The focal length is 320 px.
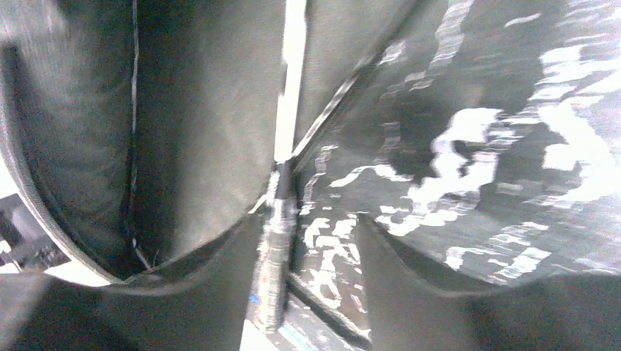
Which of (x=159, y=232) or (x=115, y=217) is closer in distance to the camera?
(x=115, y=217)

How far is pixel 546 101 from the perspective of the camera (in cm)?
11.9

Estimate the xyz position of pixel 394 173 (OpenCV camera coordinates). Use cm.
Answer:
(4.6, -0.3, 17.4)

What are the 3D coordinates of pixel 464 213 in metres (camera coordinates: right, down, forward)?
(0.078, 0.018, 0.160)

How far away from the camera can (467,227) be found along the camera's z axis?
6.38 inches

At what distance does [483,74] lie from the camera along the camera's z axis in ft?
0.418

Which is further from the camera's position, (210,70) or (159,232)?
(159,232)

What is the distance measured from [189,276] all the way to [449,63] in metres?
0.128

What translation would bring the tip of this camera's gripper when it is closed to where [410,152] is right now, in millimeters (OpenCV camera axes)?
(53, -33, 13)

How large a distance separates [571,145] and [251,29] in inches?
6.63

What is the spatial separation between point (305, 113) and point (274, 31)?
4.9 cm

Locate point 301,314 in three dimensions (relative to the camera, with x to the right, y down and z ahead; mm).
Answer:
(-9, 134, 311)

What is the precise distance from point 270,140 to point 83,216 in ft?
0.710

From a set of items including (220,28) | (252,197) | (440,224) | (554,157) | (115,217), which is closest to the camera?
(554,157)

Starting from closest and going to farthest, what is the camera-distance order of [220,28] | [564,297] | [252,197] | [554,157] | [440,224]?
[564,297] < [554,157] < [440,224] < [220,28] < [252,197]

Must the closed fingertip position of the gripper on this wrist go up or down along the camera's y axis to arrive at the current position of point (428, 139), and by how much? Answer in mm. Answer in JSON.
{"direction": "up", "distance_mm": 39}

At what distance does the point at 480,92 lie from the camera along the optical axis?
0.431ft

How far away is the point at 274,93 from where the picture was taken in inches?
7.79

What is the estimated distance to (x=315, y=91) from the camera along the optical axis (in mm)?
181

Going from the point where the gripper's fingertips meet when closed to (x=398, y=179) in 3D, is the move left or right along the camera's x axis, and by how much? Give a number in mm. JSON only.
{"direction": "right", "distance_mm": 50}

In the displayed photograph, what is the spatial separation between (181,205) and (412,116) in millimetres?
257

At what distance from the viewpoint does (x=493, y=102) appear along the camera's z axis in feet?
0.427

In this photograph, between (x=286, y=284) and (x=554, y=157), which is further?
(x=286, y=284)

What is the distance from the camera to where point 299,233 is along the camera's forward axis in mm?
251

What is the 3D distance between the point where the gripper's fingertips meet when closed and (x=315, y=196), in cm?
7.2

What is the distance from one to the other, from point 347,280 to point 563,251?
5.50 inches

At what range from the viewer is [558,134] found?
0.399 feet
